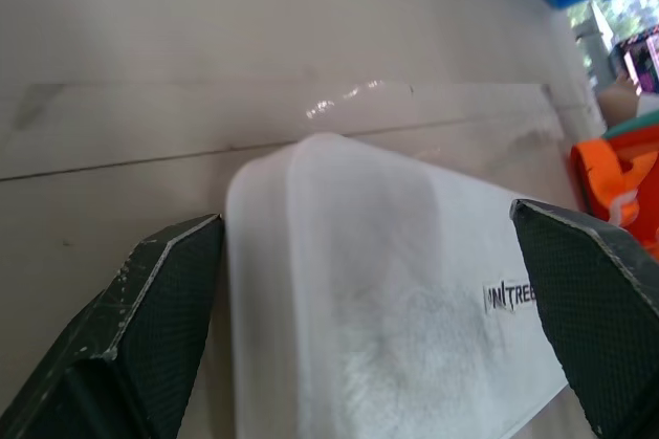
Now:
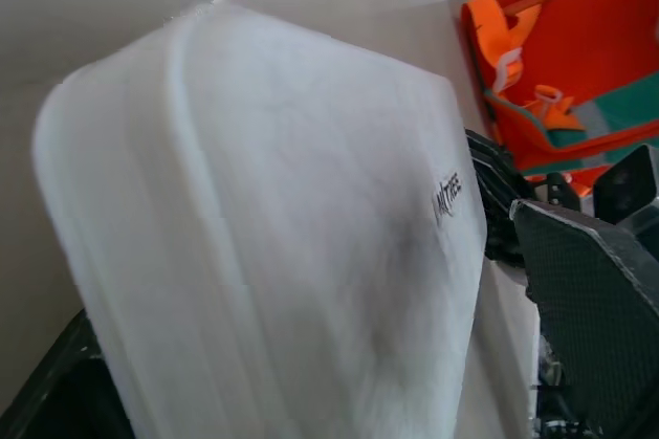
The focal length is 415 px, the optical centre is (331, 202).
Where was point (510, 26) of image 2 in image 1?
[624, 170]
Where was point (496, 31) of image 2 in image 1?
[608, 174]
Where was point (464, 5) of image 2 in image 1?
[574, 148]
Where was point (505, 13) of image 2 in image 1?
[618, 156]
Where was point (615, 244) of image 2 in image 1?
on the gripper
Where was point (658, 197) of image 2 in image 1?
out of view
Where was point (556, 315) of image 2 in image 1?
on the gripper
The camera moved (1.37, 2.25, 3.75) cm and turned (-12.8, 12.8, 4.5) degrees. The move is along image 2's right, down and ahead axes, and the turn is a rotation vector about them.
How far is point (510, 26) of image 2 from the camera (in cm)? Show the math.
In image 1: (624, 170)
Lens distortion: small
Corrected for the turn = (624, 170) rotated by (12.8, -12.8, -4.5) degrees = (505, 65)
Shift in y = 65 − 26 = 39 px
Pixels from centre = 65 − 202 = -137 px
Depth = (focal length × move down − pixels from centre × move ahead) ÷ shift = (415 × 2.25 − (-137) × 3.75) ÷ 39 = (933.75 − (-513.75)) ÷ 39 = 1447.5 ÷ 39 = 37.1 cm
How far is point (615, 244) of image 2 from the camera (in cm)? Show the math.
In image 1: it moves with the camera, so can't triangulate
Depth by eye ≈ 6.8 cm
